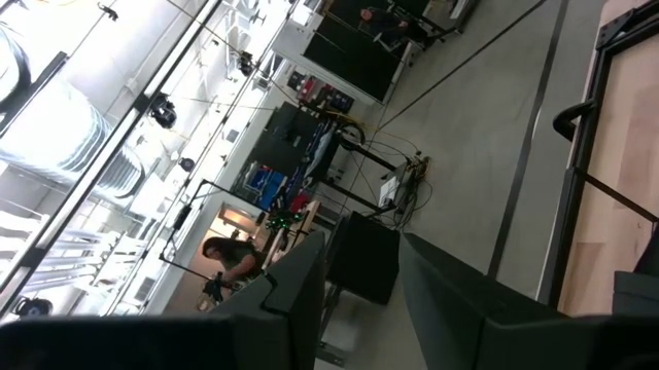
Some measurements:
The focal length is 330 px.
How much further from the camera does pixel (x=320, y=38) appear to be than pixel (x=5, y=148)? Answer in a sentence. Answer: Relative to pixel (x=5, y=148), pixel (x=320, y=38) is further back by 2.83 meters.
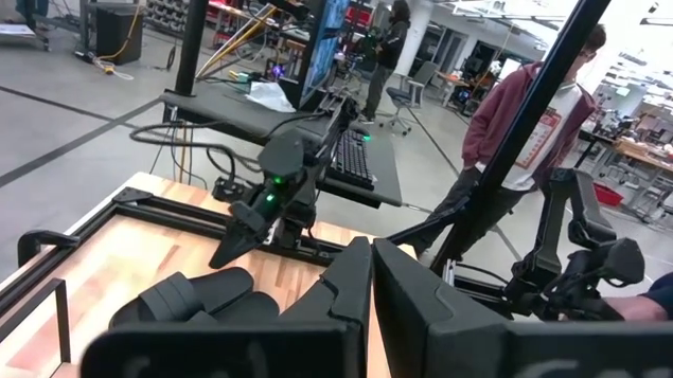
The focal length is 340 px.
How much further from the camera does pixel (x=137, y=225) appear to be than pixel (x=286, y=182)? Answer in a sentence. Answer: Relative to pixel (x=286, y=182), pixel (x=137, y=225) is further back by 0.26 meters.
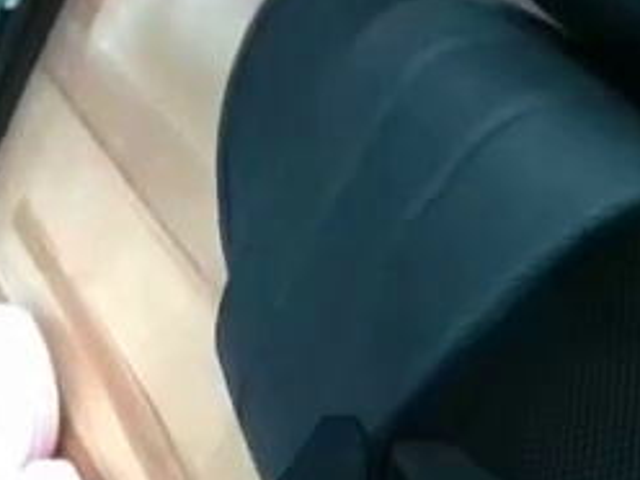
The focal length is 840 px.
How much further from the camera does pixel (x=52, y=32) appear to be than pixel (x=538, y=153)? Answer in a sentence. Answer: Relative to pixel (x=538, y=153), pixel (x=52, y=32) is further back by 0.32 meters.
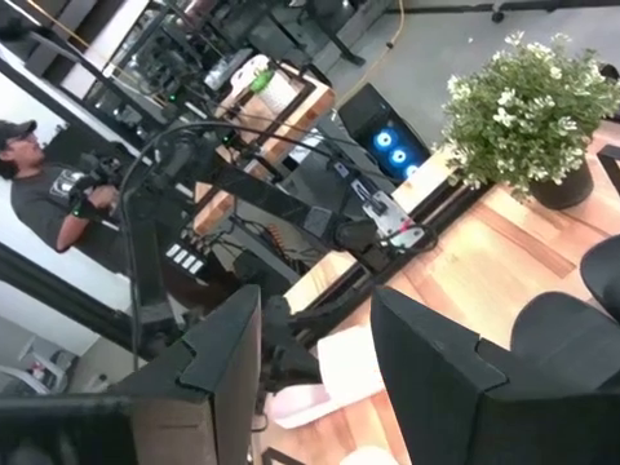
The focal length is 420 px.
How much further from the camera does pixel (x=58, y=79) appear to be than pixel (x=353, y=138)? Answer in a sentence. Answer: Relative to pixel (x=353, y=138), pixel (x=58, y=79) is further back by 2.57 meters.
